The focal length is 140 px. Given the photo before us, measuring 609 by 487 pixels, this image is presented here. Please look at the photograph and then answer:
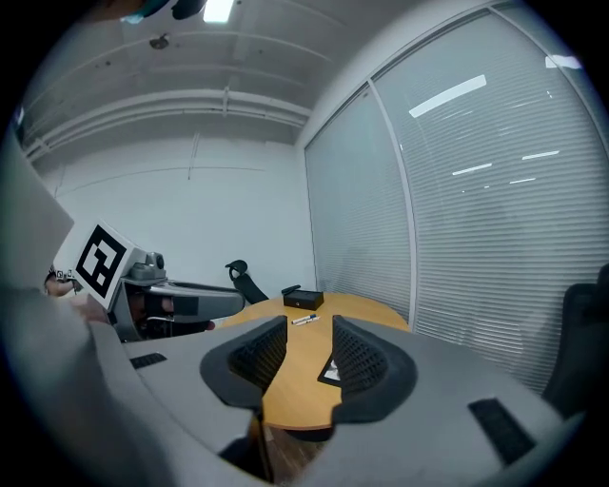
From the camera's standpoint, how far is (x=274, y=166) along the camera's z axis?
1882 millimetres

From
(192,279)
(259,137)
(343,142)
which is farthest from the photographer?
(259,137)

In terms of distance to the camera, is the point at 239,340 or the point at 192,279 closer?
the point at 239,340

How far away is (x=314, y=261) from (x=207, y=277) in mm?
1312

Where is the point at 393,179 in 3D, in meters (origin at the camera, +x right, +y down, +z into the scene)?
(0.580, -0.422, 0.821)

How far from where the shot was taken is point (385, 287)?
3.056 ft

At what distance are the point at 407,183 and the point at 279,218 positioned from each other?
149.5 centimetres

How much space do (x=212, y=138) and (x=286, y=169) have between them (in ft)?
3.85

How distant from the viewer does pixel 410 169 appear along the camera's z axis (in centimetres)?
70.5

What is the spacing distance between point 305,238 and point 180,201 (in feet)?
5.45

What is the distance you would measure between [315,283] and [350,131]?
1709 millimetres

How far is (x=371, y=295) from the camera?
1046 mm

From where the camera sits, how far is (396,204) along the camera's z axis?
2.726 ft

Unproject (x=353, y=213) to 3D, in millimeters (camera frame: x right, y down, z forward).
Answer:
(407, -250, 1177)

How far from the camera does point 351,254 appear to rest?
123.0cm

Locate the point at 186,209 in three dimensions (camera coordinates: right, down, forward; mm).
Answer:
(-1420, -398, 1413)

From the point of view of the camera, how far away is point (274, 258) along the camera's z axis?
182.3cm

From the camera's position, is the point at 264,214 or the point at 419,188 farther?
the point at 264,214

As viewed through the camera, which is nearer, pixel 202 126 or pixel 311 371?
pixel 311 371

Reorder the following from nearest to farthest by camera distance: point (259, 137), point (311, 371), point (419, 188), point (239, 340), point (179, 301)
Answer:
point (239, 340)
point (179, 301)
point (311, 371)
point (419, 188)
point (259, 137)

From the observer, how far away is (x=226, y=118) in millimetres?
1609

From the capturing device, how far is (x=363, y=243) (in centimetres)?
110.2

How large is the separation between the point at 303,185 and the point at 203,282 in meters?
1.76
